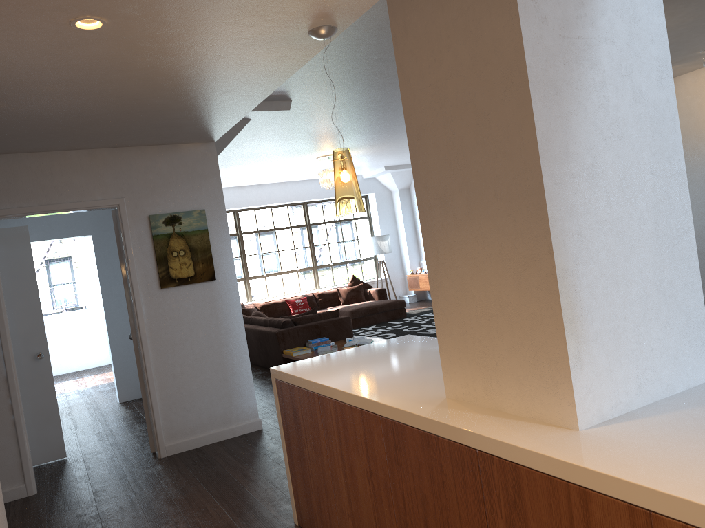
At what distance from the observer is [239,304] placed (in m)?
5.24

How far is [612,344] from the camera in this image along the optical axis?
171cm

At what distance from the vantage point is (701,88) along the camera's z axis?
25.3 ft

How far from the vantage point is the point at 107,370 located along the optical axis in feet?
33.6

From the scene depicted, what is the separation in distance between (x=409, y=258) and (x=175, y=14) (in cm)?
1143

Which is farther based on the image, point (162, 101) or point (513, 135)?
point (162, 101)

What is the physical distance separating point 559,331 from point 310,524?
2.01m

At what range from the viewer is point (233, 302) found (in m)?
5.22

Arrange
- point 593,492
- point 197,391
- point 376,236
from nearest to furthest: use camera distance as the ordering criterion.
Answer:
point 593,492 < point 197,391 < point 376,236

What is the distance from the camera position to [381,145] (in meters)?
9.87

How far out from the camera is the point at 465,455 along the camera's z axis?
1.81m

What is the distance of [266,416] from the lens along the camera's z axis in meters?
5.68

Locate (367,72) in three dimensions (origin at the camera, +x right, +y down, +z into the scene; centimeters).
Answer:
(13, -175, 557)

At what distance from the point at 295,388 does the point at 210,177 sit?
2722 millimetres

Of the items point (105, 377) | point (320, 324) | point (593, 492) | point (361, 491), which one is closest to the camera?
point (593, 492)

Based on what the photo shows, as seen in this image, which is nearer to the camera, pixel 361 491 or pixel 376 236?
pixel 361 491

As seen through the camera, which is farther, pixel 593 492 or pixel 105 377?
pixel 105 377

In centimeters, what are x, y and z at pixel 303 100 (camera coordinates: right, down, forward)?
(-50, -167, 623)

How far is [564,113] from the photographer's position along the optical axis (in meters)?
1.66

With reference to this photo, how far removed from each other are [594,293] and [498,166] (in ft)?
1.46

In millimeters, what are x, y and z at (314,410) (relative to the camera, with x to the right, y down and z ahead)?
(-173, 675, 2817)

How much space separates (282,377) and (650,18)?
2240 millimetres

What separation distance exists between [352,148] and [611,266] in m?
8.24
